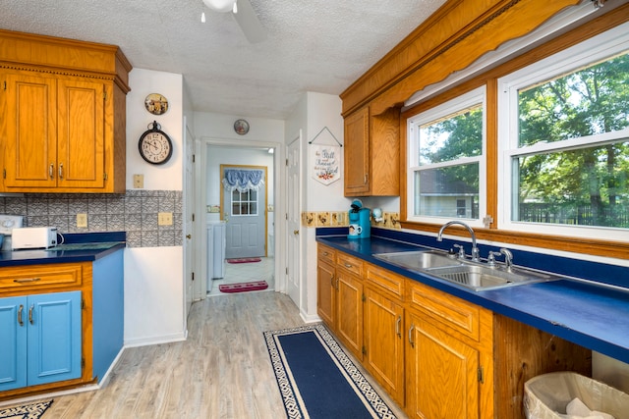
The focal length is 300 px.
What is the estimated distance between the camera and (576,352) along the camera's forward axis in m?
1.33

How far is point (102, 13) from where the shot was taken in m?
1.82

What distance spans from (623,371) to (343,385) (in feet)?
4.72

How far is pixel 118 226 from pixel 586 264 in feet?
10.3

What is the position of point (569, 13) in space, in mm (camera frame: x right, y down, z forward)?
(1118, -861, 1297)

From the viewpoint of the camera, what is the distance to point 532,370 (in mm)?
1205

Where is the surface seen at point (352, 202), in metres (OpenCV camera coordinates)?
(0.40, -0.07, 3.16)

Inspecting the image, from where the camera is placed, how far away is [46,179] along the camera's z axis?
2.14m

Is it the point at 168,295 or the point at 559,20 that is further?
the point at 168,295

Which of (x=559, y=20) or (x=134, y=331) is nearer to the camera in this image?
(x=559, y=20)

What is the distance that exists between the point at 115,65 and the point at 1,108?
0.80 meters

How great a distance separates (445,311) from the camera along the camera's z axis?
1366mm

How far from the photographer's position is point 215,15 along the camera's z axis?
6.07ft

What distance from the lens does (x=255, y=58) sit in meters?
2.38

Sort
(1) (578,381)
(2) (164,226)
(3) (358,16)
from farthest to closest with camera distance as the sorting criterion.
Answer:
1. (2) (164,226)
2. (3) (358,16)
3. (1) (578,381)

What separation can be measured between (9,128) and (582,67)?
11.5 ft

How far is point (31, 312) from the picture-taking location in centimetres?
183

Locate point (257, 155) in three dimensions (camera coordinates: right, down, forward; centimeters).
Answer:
(-129, -122, 666)

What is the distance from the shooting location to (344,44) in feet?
7.10

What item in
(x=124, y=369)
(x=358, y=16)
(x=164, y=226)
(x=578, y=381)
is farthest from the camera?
(x=164, y=226)

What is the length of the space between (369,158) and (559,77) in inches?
56.8

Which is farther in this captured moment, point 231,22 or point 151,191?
point 151,191

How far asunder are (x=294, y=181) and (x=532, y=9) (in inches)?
103
